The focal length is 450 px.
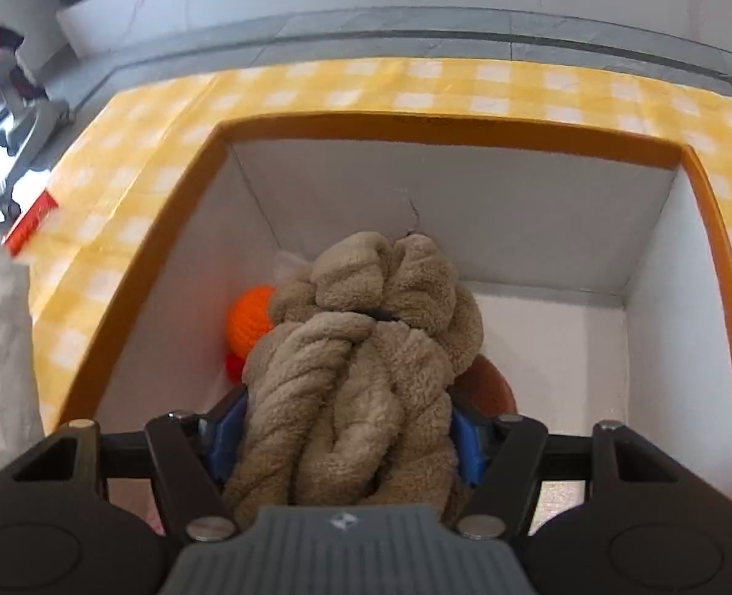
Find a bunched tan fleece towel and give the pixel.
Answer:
[360,364]

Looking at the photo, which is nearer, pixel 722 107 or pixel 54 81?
pixel 722 107

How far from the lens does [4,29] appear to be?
962mm

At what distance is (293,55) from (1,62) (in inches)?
37.02

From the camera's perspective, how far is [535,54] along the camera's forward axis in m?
1.051

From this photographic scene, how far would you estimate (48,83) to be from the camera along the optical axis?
1.629 meters

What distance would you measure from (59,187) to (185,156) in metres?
0.166

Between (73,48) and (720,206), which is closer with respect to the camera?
(720,206)

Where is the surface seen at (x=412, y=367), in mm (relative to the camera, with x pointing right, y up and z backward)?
(11, -16, -107)

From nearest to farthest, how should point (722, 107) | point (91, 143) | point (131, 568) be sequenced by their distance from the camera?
point (131, 568) < point (722, 107) < point (91, 143)

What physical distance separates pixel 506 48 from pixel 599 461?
4.200ft

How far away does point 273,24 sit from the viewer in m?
1.378

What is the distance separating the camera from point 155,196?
35.1cm

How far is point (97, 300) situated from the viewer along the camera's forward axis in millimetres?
300

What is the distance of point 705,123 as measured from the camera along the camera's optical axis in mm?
305

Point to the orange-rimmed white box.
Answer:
(452, 134)

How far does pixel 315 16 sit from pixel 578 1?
0.869 m

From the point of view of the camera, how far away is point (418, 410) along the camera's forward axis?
0.340ft

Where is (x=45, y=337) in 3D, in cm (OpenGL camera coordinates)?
(-24.4, -3.2, -29.1)
